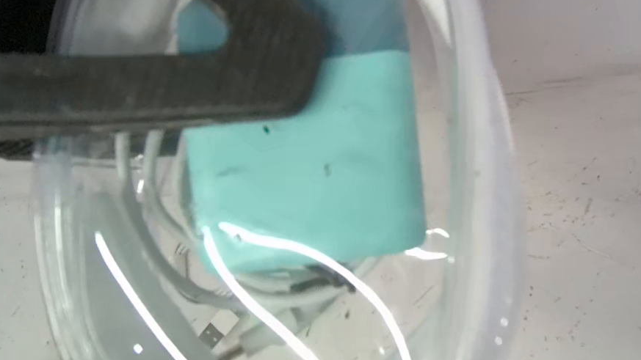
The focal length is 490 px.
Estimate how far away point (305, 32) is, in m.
0.08
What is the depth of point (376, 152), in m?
0.08
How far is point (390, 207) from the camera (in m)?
0.08
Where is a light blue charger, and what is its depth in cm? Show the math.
Location: (314, 177)
Opposite edges: (183, 136), (414, 115)
Size in the image = √((414 - 183)² + (136 - 115)²) = 232 px
Physical size ≈ 4.0 cm
Distance = focal length · physical size / size in the image = 490 · 4.0 / 232 = 8.4 cm
